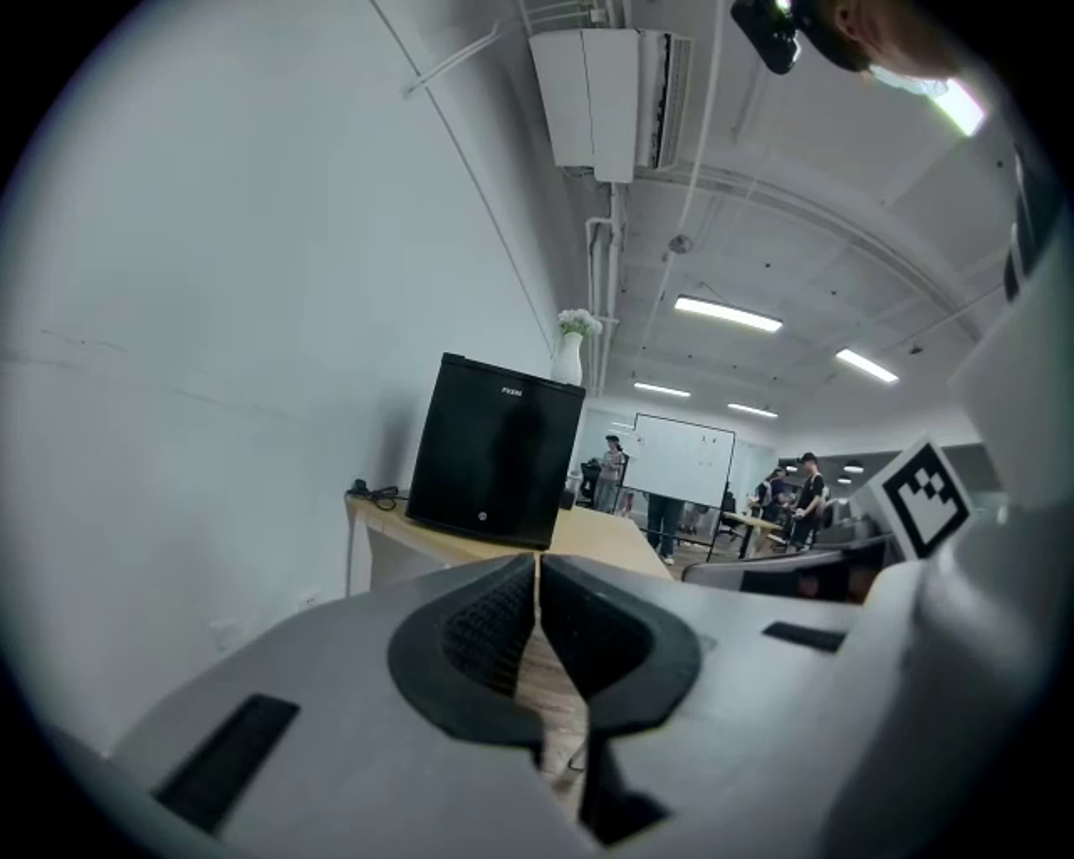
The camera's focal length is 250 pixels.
**How wide is the fridge from the gripper's point of view? In mm, please. No need to be exact. Digits only.**
410

